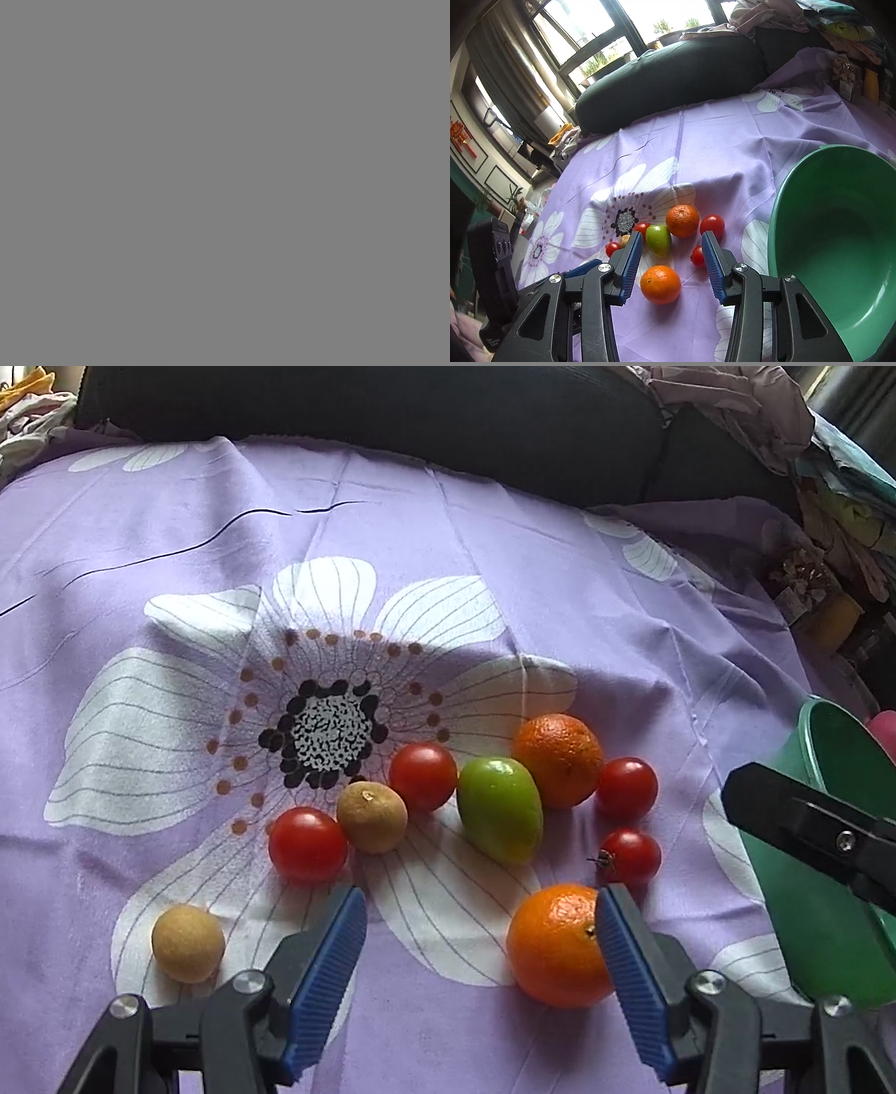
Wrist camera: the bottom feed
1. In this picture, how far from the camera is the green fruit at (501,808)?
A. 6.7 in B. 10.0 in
A
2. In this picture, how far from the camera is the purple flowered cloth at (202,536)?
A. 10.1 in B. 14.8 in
A
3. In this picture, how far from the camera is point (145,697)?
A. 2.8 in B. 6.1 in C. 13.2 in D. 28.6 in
B
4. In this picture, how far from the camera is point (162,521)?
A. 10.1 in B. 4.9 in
A
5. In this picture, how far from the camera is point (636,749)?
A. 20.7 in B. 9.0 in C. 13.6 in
B
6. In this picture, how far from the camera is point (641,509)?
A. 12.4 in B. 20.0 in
B
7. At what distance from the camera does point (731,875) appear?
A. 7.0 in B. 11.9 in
A
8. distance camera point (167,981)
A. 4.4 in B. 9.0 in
A
